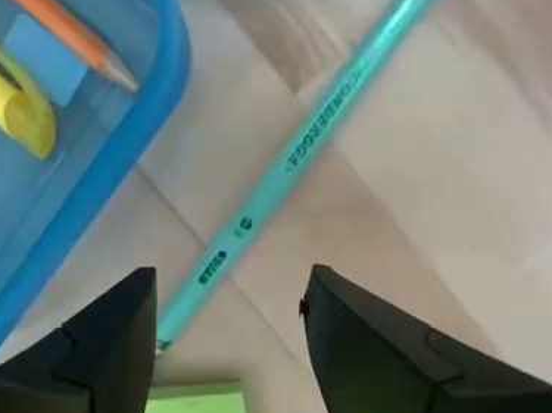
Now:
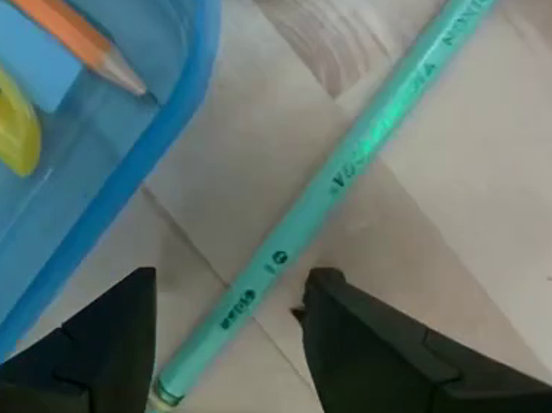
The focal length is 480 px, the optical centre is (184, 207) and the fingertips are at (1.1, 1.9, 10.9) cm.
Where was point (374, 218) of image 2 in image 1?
[323, 192]
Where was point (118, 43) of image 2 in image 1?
[116, 48]
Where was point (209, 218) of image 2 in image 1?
[190, 191]
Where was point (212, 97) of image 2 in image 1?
[194, 92]
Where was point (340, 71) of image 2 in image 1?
[299, 69]
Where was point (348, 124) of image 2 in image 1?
[303, 114]
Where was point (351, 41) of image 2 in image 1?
[308, 45]
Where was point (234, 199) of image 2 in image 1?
[211, 175]
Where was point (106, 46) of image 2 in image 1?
[106, 51]
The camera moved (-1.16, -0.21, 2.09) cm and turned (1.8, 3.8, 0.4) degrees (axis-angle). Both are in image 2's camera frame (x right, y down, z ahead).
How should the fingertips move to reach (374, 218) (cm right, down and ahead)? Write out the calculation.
Same point in image 1: (323, 192)
Lens distortion: small
Corrected for the turn = (323, 192) rotated by (-1.8, -3.8, -0.4) degrees = (289, 206)
Parallax in x = 289 − 374 = -85 px
Pixels from centre = 289 − 184 = 105 px
Depth = (focal length × move right − pixels from centre × move ahead) / parallax = (480 × (-1.16) − 105 × 2.09) / (-85) = (-556.8 − 219.45) / (-85) = -776.25 / (-85) = 9.1 cm
Right of the camera = (x − centre x) × depth / focal length = (374 − 184) × 9.1 / 480 = 3.6 cm
Down from the camera = (y − centre y) × depth / focal length = (218 − 207) × 9.1 / 480 = 0.2 cm
Offset = (right, down, depth) − fingertips = (3.6, 0.2, 9.1) − (1.1, 1.9, 10.9) = (2.5, -1.7, -1.8) cm
Between the fingers? no
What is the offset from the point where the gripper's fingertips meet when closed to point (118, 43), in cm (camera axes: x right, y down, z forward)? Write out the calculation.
Same point in image 1: (116, 48)
Lens distortion: small
Corrected for the turn = (116, 48) rotated by (-1.8, -3.8, -0.4) degrees = (83, 63)
Parallax in x = 83 − 118 = -35 px
Pixels from centre = 83 − 184 = -101 px
Depth = (focal length × move right − pixels from centre × move ahead) / parallax = (480 × (-1.16) − (-101) × 2.09) / (-35) = (-556.8 − (-211.09)) / (-35) = -345.71 / (-35) = 9.9 cm
Right of the camera = (x − centre x) × depth / focal length = (118 − 184) × 9.9 / 480 = -1.4 cm
Down from the camera = (y − centre y) × depth / focal length = (43 − 207) × 9.9 / 480 = -3.4 cm
Offset = (right, down, depth) − fingertips = (-1.4, -3.4, 9.9) − (1.1, 1.9, 10.9) = (-2.5, -5.3, -1.0) cm
Between the fingers? no
